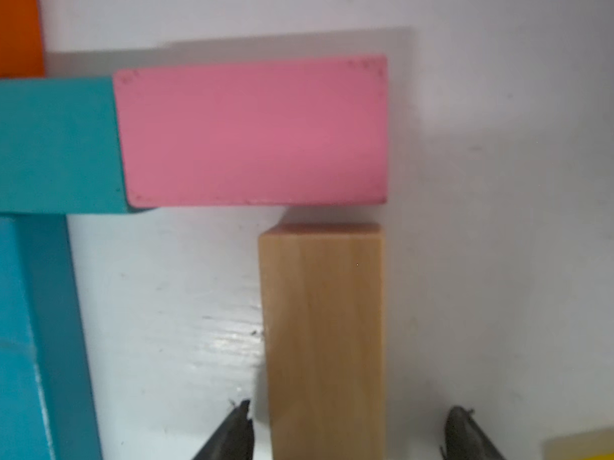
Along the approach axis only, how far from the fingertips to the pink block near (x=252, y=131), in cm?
Close to 1.2 centimetres.
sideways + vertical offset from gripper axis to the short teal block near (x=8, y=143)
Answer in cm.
In the gripper's own frame, pointing the fingers straight at the short teal block near (x=8, y=143) calls for a shift of 8.2 centimetres to the left and 7.1 centimetres up.
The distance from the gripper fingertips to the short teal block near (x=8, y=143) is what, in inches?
The short teal block near (x=8, y=143) is 4.3 inches away.
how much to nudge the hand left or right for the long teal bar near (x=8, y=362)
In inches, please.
From here, 3.7 inches to the left.
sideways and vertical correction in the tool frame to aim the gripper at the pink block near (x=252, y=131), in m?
The alignment correction needed for the pink block near (x=252, y=131) in gripper coordinates is 0.024 metres to the left and 0.074 metres up.
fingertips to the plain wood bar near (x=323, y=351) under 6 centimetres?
yes
